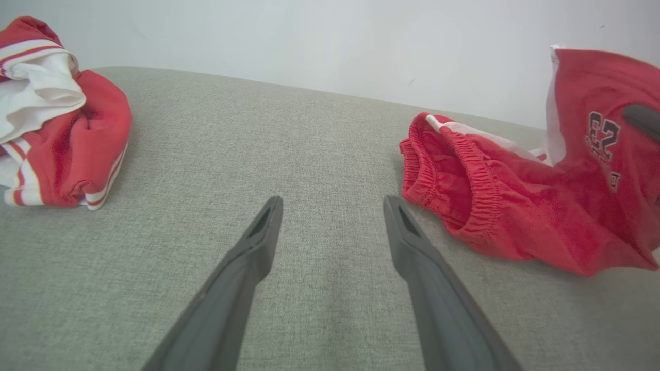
Q1. does the camera sit more than 30 centimetres from the elastic waistband at column 463, row 201
Return a boolean.
A1. False

Q2. Work out which of pixel column 520, row 133 and pixel column 326, row 283 is closer to the camera.
A2. Pixel column 326, row 283.

Q3. Depth of pixel column 507, row 274 from the viewer?
A3. 18.7 centimetres.

Q4. Which is farther out, pixel column 599, row 37 or pixel column 498, row 319?
A4. Pixel column 599, row 37.

Q5. More than 30 centimetres between the camera and pixel column 481, row 271? Return a boolean.
A5. False

Q6. Depth to pixel column 306, row 141, please.
A6. 25.6 centimetres.

